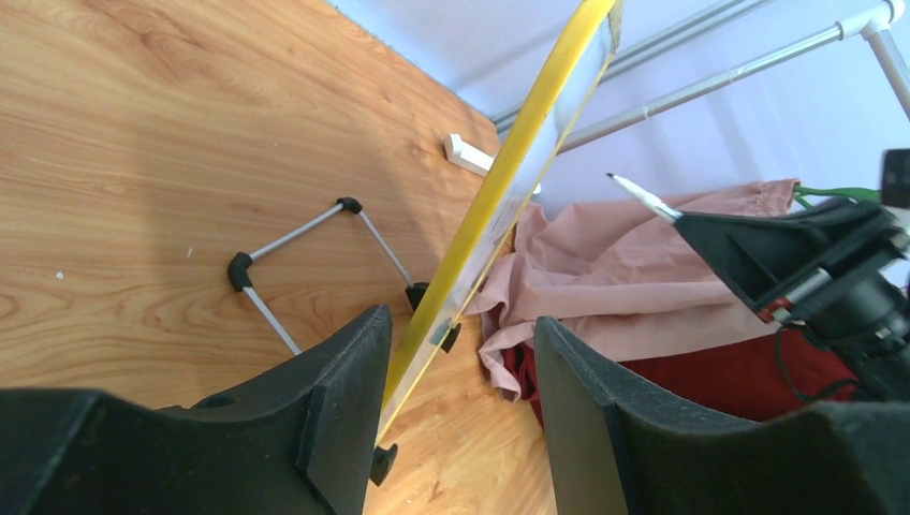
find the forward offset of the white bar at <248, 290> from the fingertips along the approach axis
Approximately 8.5 cm.
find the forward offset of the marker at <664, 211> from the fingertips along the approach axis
Approximately 17.0 cm.
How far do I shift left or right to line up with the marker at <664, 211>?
Maybe 14.7 cm right.
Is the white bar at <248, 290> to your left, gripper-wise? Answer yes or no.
Yes
